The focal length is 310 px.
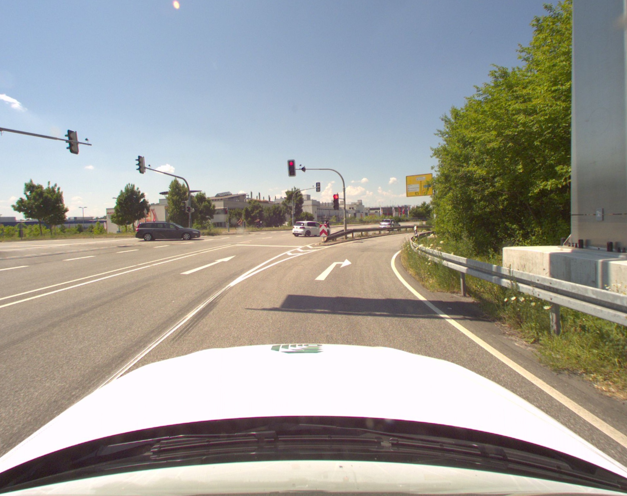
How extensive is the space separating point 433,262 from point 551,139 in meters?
4.49

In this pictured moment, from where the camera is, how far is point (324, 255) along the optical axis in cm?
1442

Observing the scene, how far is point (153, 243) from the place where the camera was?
20268 mm

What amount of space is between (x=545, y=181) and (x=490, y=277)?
4856 millimetres

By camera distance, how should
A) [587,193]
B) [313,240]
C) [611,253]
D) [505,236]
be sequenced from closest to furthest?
[611,253]
[587,193]
[505,236]
[313,240]

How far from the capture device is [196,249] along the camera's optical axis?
53.6 ft

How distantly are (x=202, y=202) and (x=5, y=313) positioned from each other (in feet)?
182

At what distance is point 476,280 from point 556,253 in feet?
4.73

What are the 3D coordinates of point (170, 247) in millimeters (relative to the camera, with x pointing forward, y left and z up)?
(16988, 8025, 18)

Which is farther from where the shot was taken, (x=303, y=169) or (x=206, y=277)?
(x=303, y=169)

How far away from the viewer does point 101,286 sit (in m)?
7.00

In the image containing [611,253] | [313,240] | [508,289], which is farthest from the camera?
[313,240]

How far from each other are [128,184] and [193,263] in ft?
152

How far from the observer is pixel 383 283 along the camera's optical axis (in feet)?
26.3

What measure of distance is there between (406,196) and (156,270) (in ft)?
161

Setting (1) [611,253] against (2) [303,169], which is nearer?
(1) [611,253]

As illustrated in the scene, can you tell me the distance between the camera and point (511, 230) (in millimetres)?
11549

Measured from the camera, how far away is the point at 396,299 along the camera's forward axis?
656cm

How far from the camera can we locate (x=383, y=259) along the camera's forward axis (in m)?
13.2

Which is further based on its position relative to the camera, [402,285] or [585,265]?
[402,285]

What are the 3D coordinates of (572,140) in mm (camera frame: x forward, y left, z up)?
(6293, -4964, 2066)

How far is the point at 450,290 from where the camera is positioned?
7387mm

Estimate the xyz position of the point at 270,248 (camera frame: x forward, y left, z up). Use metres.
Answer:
(17.24, 2.46, 0.01)
